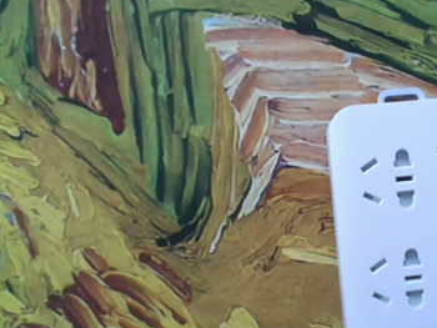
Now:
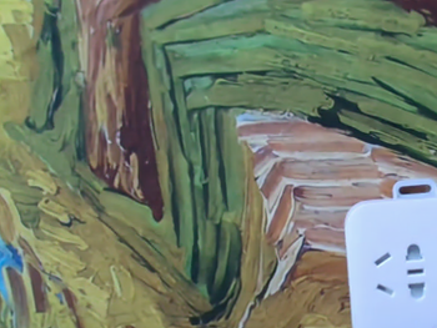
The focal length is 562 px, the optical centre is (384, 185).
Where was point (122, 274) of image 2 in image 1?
[80, 193]
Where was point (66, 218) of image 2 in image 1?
[16, 131]
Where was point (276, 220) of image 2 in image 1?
[249, 134]
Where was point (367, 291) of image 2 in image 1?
[352, 202]
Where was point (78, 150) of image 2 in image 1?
[28, 56]
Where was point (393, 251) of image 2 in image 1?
[381, 156]
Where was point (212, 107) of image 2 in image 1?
[177, 11]
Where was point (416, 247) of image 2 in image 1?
[405, 152]
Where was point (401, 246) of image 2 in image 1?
[389, 151]
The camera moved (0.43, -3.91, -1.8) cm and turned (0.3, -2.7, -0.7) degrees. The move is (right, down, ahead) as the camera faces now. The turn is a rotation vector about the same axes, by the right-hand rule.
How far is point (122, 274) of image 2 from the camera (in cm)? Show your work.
Same point in image 1: (80, 193)
Lens distortion: small
Corrected for the turn = (80, 193) rotated by (-0.3, 2.7, 0.7) degrees = (113, 192)
Parallax in y = 192 - 274 = -82 px
Pixels from centre = 192 - 185 = 7 px
Depth = (focal length * move down - pixels from centre * move ahead) / parallax = (562 * (-3.91) - 7 * (-1.8)) / (-82) = (-2197.42 - (-12.6)) / (-82) = -2184.82 / (-82) = 26.6 cm
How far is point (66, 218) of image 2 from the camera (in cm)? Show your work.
Same point in image 1: (16, 131)
Lens distortion: small
Corrected for the turn = (16, 131) rotated by (-0.3, 2.7, 0.7) degrees = (54, 131)
Parallax in y = 131 - 218 = -87 px
Pixels from centre = 131 - 185 = -54 px
Depth = (focal length * move down - pixels from centre * move ahead) / parallax = (562 * (-3.91) - (-54) * (-1.8)) / (-87) = (-2197.42 - 97.2) / (-87) = -2294.62 / (-87) = 26.4 cm
